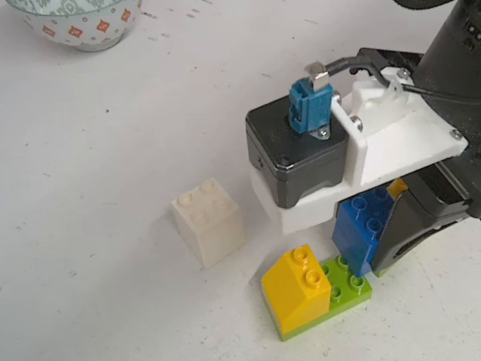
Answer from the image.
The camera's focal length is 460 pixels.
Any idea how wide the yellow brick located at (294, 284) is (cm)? About 3.7 cm.
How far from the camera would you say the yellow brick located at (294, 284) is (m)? Estimated at 0.262 m.
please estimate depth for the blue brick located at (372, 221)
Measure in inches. Estimated at 10.5 in.
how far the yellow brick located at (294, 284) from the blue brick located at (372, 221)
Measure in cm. roughly 5.6 cm
